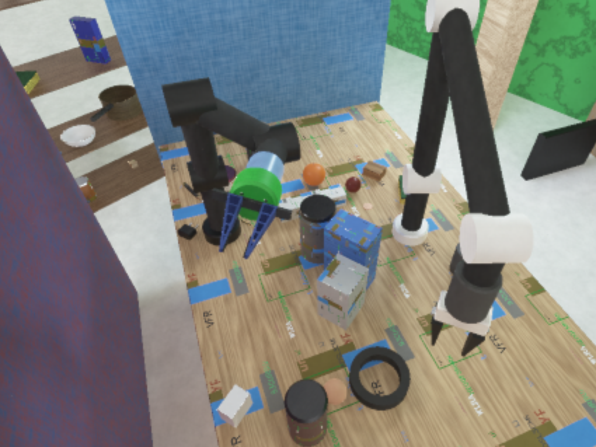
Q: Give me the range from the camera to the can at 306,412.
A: 62.3 cm
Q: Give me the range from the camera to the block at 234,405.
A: 71.4 cm
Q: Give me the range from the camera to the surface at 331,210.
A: 87.0 cm
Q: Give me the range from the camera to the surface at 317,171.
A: 111.0 cm
